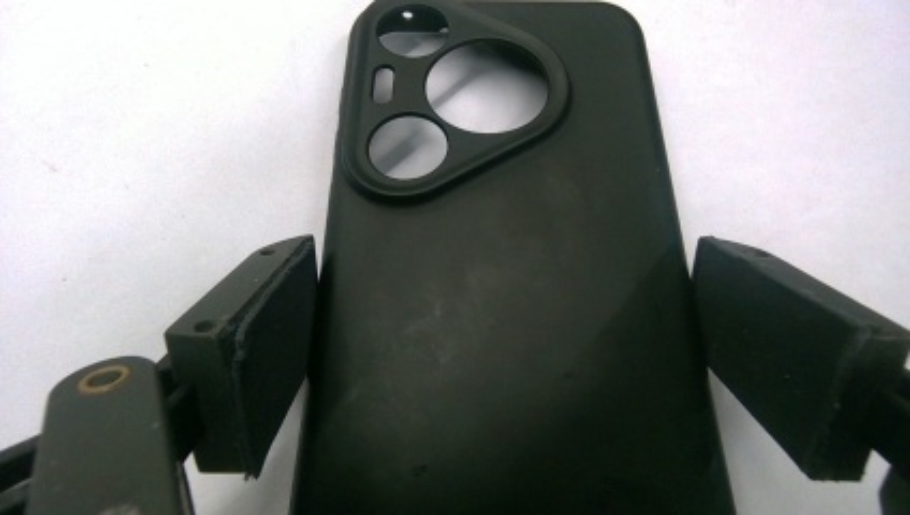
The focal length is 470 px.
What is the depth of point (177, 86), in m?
0.127
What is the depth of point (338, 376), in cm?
8.0
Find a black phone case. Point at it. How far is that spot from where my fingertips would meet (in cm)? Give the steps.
Where the fingertips would meet: pixel (496, 266), depth ≈ 11.2 cm
Black phone case: pixel (509, 400), depth ≈ 7.8 cm
Forward = object depth - fingertip depth = 7.8 - 11.2 = -3.4 cm
Right of the fingertips ≈ -0.1 cm
Down from the fingertips ≈ 2.2 cm
Distance = √(forward² + right² + down²) = √((-3.4)² + (-0.1)² + 2.2²) = 4.1 cm
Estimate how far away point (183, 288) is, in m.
0.105
